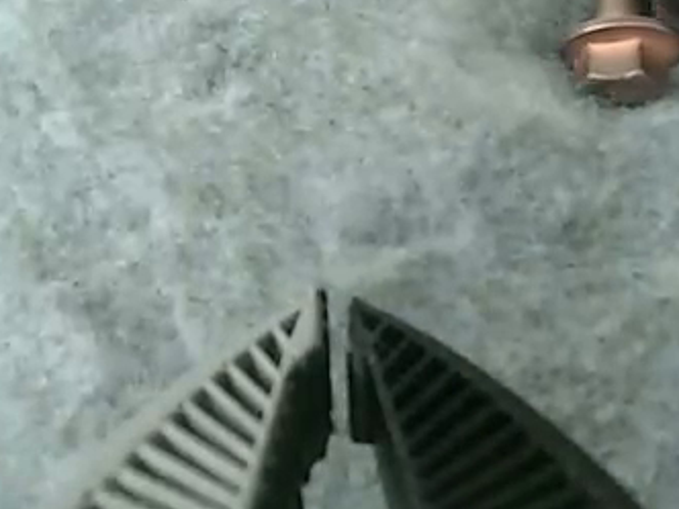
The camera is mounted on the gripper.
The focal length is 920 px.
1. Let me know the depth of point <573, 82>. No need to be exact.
0.16 m
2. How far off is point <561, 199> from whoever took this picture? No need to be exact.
0.16 m
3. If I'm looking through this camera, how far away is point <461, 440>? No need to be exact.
0.10 m
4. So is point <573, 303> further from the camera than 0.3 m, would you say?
no
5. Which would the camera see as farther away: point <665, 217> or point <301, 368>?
point <665, 217>
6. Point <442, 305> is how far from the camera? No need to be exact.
0.16 m
